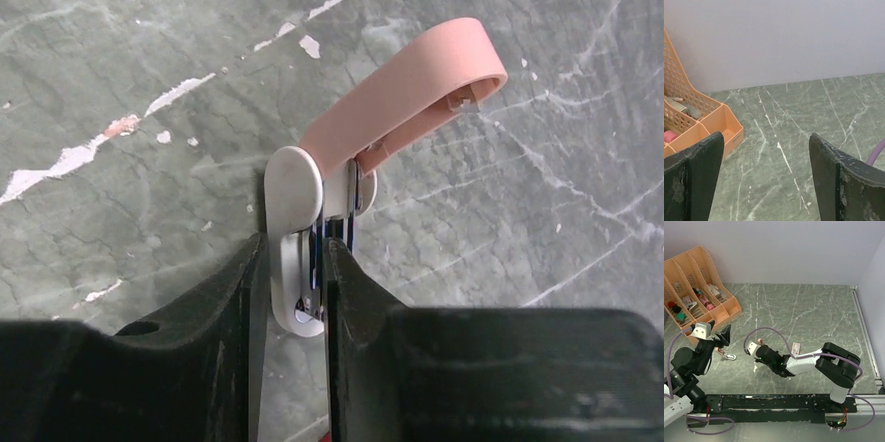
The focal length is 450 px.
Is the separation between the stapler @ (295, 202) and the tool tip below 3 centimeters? yes
